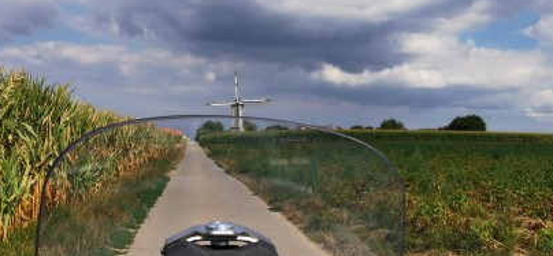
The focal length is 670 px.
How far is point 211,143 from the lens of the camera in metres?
2.12

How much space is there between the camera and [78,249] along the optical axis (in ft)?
5.73

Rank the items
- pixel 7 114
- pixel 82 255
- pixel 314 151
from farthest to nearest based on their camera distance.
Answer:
pixel 7 114 → pixel 314 151 → pixel 82 255

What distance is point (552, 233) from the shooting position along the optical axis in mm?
8663

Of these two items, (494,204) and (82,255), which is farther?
(494,204)

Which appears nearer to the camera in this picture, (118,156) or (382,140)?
(118,156)

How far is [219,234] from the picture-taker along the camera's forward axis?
173cm

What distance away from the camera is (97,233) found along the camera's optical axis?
176 cm

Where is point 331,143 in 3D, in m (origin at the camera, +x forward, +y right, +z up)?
(2.09, 0.17, -0.05)

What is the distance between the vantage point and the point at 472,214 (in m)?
11.0

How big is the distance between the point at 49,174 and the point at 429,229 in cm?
869

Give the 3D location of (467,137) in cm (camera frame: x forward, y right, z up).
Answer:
(7386, 2050, -106)

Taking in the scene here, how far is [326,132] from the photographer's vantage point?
211 cm

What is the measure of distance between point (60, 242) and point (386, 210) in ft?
3.13

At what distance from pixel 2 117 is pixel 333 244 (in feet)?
25.7

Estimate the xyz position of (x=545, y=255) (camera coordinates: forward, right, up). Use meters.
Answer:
(8.58, 3.35, -1.59)

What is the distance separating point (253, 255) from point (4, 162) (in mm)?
7202

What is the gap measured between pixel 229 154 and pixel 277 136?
0.54ft

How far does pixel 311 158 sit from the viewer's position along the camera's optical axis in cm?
208

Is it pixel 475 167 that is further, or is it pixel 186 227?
pixel 475 167

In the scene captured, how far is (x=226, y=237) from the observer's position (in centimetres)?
174

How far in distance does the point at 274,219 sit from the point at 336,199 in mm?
199

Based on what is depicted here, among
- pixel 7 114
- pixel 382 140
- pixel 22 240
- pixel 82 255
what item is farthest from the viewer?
pixel 382 140
